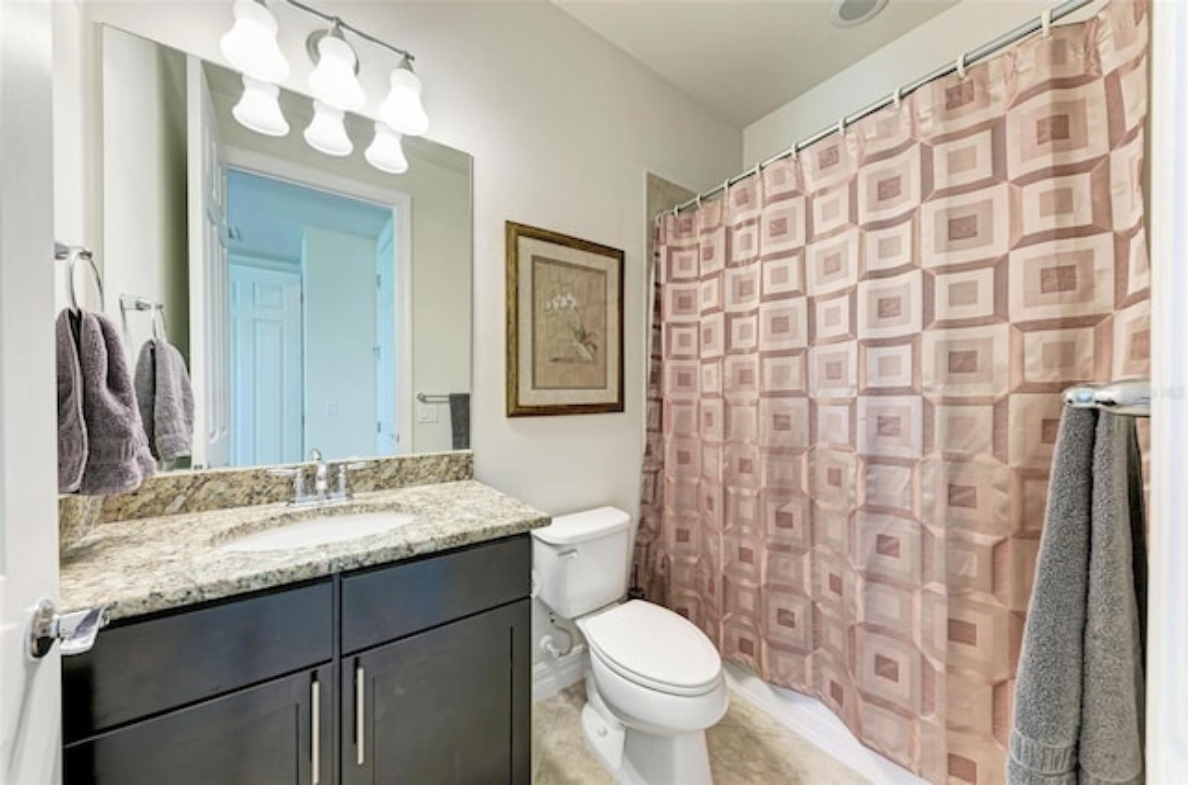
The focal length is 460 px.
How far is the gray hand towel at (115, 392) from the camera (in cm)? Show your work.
Endpoints: (108, 317), (111, 495)
Real span: about 32.2 cm
Span in the image = sqrt((111 - 108)^2 + (495 - 317)^2) = 178 px
Distance = focal length * real span / span in the image = 460 * 32.2 / 178 = 83.2 cm
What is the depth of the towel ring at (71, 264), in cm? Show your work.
Endpoints: (81, 246), (98, 311)
Real span: about 12.0 cm
Span in the image = sqrt((98 - 81)^2 + (311 - 246)^2) = 67 px
Distance = focal length * real span / span in the image = 460 * 12.0 / 67 = 82.4 cm
